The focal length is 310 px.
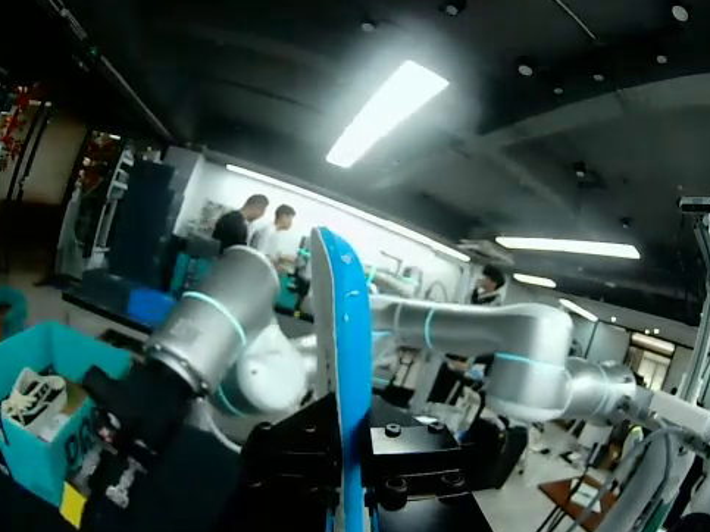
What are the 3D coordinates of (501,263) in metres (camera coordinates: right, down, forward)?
(2.502, -0.065, 4.886)

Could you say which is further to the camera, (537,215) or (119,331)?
(537,215)

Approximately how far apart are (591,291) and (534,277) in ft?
3.85

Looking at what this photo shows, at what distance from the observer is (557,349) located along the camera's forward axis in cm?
39.7

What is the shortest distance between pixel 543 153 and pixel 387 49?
179.6 cm

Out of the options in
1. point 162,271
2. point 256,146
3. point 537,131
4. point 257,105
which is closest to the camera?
point 162,271

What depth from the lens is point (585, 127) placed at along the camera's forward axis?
6.221 ft

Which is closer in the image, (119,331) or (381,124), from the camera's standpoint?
(119,331)

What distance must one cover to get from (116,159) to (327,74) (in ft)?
9.18

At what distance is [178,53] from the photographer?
2516mm

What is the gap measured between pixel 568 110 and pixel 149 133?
16.964 feet

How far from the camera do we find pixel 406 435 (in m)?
0.08

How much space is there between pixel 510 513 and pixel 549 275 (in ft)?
14.38

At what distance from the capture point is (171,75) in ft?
9.60

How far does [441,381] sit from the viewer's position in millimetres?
2355

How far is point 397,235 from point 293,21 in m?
3.56

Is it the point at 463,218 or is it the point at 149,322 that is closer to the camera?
the point at 149,322

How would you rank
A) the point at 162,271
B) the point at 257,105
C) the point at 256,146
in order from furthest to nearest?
the point at 256,146 → the point at 257,105 → the point at 162,271

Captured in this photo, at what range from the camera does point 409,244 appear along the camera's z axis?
4.96 metres

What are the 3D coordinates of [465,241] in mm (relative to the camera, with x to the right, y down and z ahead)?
(1810, -413, 4885)

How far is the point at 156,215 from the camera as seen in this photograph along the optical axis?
162.1 cm

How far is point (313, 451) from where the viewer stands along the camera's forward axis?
7.1cm

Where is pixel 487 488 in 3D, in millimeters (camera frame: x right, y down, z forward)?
(1033, 1683, 1768)
